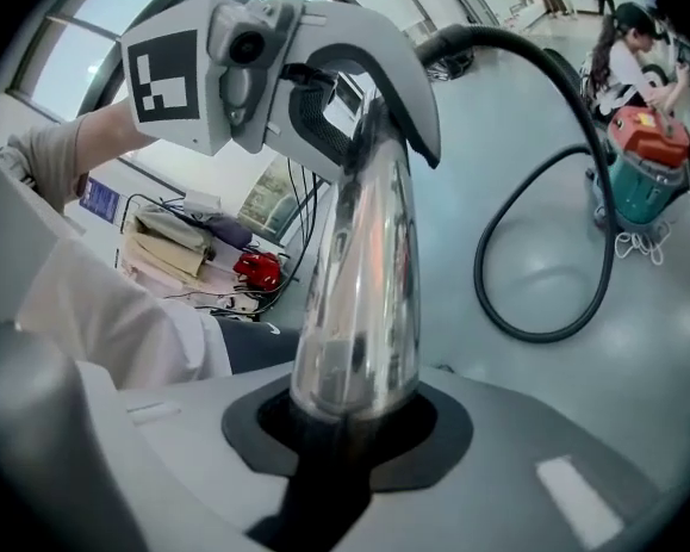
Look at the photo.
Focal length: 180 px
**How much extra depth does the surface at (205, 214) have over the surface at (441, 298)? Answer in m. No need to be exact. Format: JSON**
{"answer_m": 0.3}

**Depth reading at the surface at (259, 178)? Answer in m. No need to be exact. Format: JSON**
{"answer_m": 1.5}

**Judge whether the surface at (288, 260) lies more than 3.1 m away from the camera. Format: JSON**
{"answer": false}

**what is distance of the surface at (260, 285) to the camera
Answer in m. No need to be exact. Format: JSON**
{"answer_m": 1.5}

